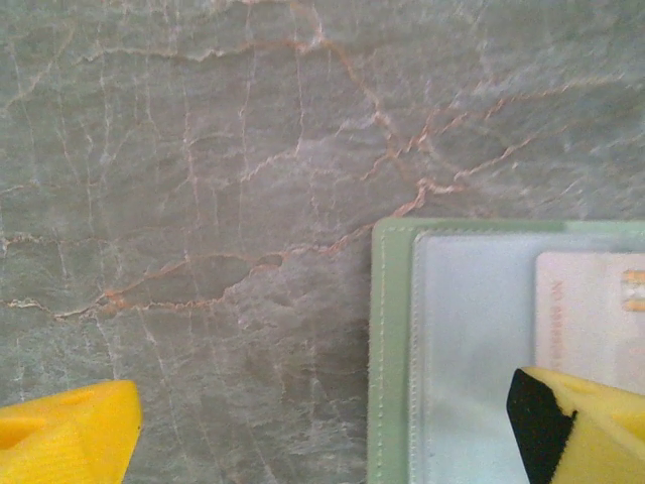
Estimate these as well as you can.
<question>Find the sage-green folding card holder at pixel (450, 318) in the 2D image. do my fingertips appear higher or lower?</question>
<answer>Lower.</answer>
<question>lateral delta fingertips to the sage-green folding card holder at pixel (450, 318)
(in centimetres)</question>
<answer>3.9 centimetres to the right.</answer>
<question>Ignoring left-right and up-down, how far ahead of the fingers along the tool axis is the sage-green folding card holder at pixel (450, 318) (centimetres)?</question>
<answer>3.1 centimetres.</answer>
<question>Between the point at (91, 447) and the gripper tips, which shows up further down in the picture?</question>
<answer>The point at (91, 447).</answer>
